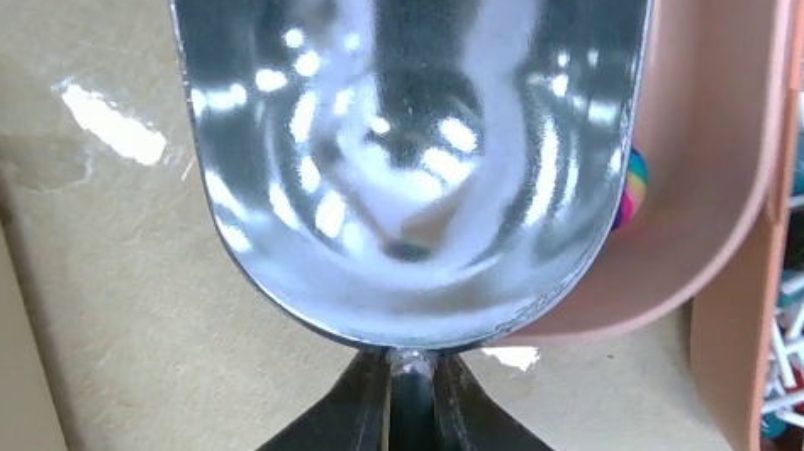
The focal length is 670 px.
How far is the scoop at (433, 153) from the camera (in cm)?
10.2
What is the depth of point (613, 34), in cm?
9.6
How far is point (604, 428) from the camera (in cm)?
19.1
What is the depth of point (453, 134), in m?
0.100
